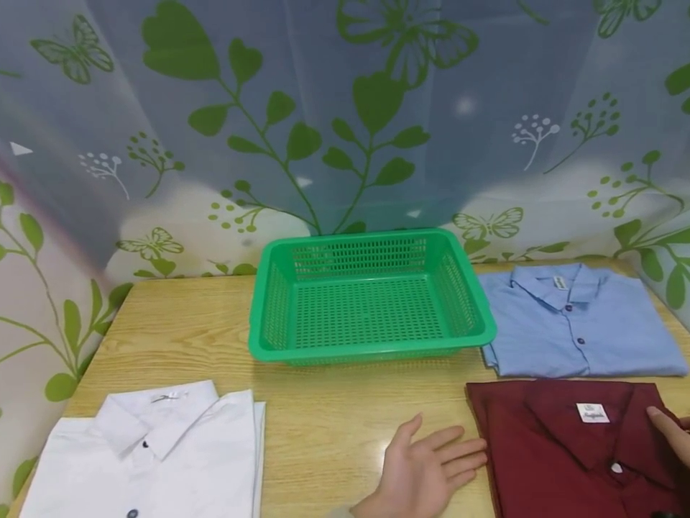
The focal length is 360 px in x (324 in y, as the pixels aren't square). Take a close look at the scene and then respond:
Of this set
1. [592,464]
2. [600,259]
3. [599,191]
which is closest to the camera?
[592,464]

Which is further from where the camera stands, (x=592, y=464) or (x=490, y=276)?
(x=490, y=276)

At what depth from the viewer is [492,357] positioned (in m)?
0.56

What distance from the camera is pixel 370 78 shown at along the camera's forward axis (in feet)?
1.44

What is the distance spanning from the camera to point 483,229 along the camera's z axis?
0.64 m

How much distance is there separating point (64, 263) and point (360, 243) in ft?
1.59

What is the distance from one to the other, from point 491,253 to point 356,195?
12.07 inches

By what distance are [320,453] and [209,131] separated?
1.638 ft

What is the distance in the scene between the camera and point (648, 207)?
571 millimetres

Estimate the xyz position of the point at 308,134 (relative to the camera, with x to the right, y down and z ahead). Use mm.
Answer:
(-49, -188, 494)

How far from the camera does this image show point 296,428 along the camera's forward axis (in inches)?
20.14

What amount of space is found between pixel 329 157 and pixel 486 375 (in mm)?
439

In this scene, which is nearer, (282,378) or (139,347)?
(282,378)

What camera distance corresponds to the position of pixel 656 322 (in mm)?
579

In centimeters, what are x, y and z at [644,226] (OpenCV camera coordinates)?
(51.4, -6.3, 62.0)

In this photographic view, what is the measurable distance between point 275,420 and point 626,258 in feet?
2.41

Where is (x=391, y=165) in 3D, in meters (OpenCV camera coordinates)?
(0.070, -0.156, 0.543)

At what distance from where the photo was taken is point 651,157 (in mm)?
519

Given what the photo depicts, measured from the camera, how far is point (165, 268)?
71.2 cm

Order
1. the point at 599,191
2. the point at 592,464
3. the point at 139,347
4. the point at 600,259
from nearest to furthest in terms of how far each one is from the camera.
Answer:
the point at 592,464 → the point at 599,191 → the point at 139,347 → the point at 600,259

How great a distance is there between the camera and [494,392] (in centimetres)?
49.6

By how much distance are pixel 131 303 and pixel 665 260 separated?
98.4 cm

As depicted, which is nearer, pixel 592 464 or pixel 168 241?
pixel 592 464
